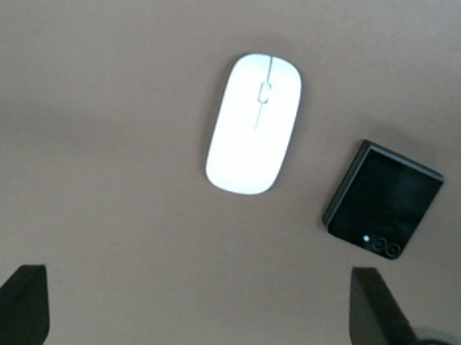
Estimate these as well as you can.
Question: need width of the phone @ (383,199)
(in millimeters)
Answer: ~74 millimeters

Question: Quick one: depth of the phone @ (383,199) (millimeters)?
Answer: ~411 millimeters

